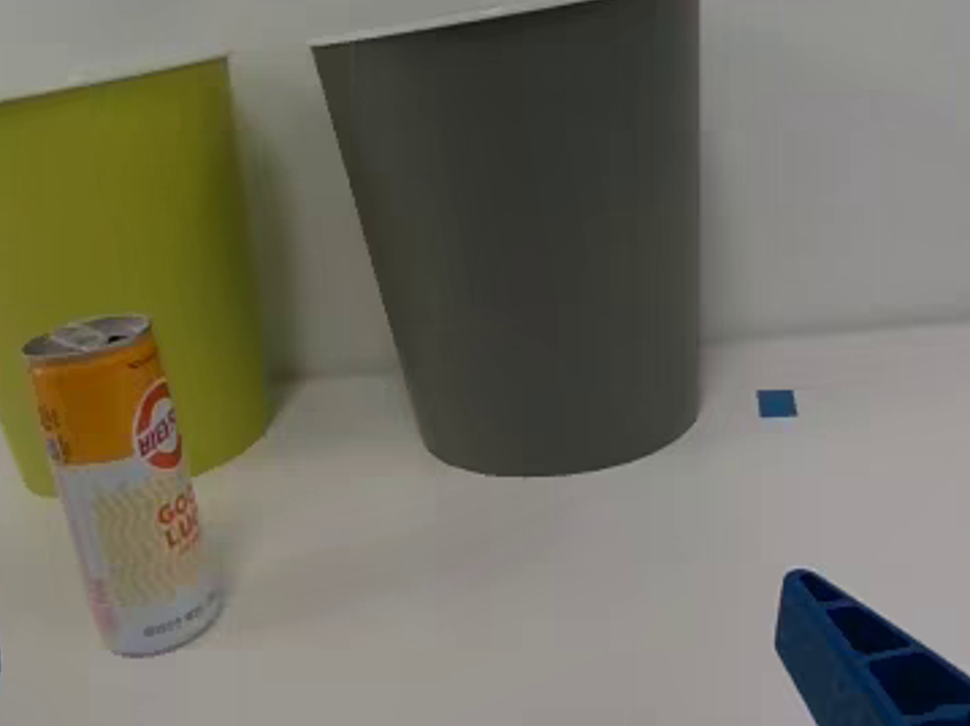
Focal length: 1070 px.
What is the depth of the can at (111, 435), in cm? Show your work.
True size ≈ 13.9 cm
Edge pixels: (82, 320), (166, 648)
Apparent size = √((166 - 82)² + (648 - 320)²) = 339 px
Depth = focal length × true size / apparent size = 1070 × 13.9 / 339 = 43.9 cm
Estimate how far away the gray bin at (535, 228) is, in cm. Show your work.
True size ≈ 16.5 cm
Edge pixels: (374, 270), (698, 216)
Apparent size = √((698 - 374)² + (270 - 216)²) = 328 px
Depth = focal length × true size / apparent size = 1070 × 16.5 / 328 = 53.8 cm
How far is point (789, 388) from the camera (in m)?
0.590
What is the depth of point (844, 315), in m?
0.663
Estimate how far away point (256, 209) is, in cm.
72.2
